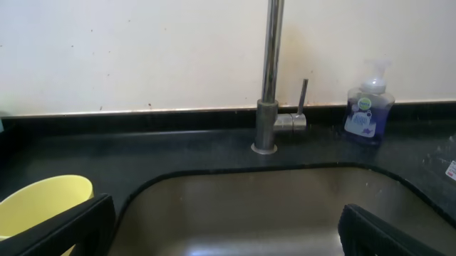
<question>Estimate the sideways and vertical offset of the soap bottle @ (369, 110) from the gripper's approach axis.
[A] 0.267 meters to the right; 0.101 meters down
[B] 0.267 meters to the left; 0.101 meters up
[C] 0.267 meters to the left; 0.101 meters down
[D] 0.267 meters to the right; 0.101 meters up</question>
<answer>A</answer>
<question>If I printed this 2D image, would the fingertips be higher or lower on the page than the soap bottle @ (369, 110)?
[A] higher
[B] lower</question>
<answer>B</answer>
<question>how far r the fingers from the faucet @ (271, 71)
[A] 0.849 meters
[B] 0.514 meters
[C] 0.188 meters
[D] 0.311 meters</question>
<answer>D</answer>
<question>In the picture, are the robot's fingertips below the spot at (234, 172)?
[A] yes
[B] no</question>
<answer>A</answer>
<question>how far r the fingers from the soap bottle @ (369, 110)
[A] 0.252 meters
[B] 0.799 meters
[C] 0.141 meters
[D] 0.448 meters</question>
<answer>D</answer>
